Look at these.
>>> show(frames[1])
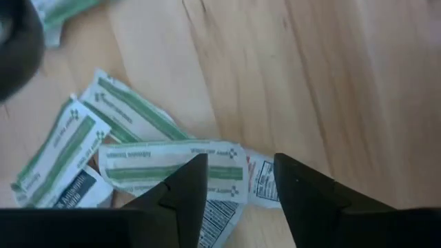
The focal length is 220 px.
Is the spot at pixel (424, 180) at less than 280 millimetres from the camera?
yes
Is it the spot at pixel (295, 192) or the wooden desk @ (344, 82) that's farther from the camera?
wooden desk @ (344, 82)
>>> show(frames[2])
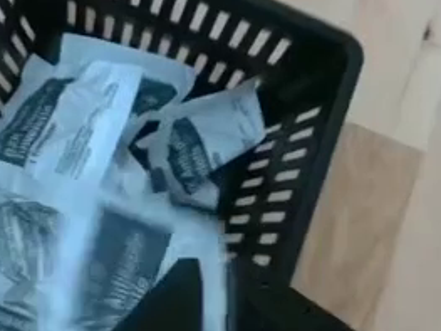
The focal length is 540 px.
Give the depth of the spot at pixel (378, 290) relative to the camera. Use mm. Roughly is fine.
207
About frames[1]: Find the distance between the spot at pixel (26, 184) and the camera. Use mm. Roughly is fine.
138
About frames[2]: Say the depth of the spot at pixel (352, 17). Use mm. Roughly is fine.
232
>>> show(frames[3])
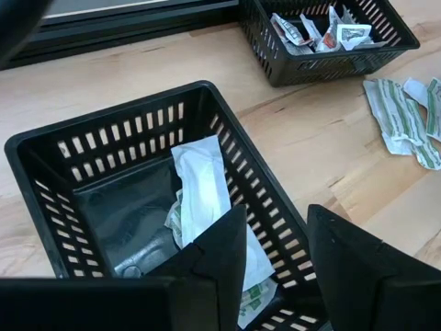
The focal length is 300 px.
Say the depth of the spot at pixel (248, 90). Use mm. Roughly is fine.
266
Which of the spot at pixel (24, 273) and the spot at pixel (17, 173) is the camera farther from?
spot at pixel (24, 273)
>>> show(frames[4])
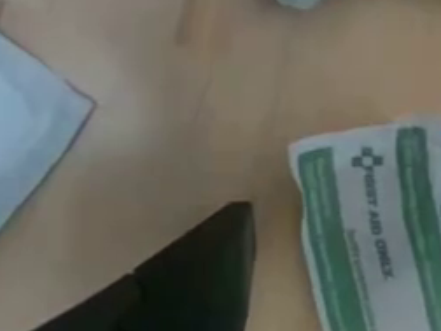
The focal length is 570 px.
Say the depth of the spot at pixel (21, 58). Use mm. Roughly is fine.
102
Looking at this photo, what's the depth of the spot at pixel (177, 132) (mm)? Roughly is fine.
105
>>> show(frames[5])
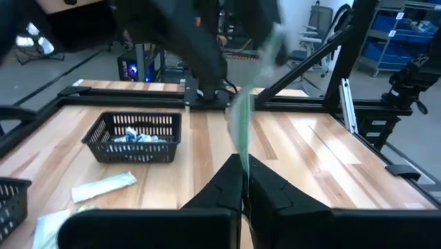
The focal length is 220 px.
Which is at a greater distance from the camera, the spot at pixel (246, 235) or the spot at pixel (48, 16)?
spot at pixel (246, 235)
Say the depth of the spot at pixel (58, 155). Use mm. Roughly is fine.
395
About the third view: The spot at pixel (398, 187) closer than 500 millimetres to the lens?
yes
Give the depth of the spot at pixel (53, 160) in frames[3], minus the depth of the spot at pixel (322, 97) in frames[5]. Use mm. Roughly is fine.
-509
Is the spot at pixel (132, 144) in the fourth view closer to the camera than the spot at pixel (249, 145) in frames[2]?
yes
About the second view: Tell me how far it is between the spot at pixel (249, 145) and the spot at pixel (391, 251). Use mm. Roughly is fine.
77
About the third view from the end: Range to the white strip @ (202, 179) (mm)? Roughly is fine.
192
